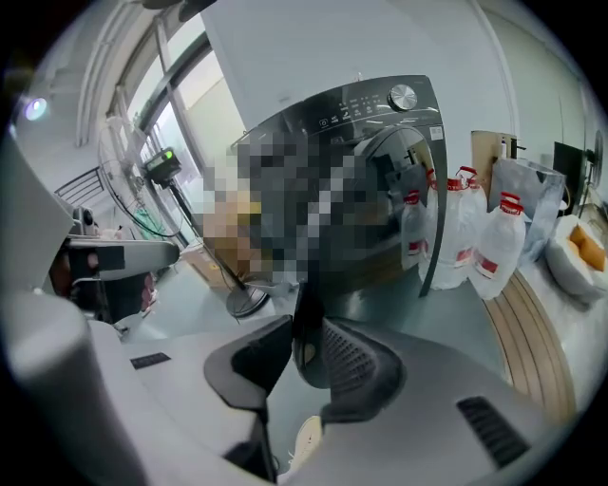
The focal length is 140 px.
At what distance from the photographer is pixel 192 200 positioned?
1.994 m

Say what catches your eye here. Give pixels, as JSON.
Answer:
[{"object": "jugs", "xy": [499, 241]}, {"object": "door", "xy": [305, 290]}, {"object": "knob", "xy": [404, 96]}]

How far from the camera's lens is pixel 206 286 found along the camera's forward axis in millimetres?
1541

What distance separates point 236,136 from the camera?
132.1cm

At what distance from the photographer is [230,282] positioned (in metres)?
1.272

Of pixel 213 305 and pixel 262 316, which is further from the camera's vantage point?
pixel 213 305

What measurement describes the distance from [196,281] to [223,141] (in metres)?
1.905

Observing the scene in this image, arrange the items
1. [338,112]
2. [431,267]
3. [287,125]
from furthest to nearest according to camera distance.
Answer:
[431,267]
[287,125]
[338,112]

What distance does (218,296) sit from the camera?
1301 millimetres

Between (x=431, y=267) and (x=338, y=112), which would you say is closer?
(x=338, y=112)

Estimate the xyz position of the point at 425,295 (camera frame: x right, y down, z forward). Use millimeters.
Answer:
(624, 281, 603)

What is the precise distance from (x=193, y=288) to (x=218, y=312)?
2.970 feet

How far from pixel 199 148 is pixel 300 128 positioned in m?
2.071

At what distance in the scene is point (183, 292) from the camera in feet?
5.339

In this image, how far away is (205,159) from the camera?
1559 mm

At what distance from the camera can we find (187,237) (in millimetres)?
2679

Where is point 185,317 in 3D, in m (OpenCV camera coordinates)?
(-1.339, 0.837, 1.206)

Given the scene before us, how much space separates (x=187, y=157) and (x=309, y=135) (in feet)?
7.606
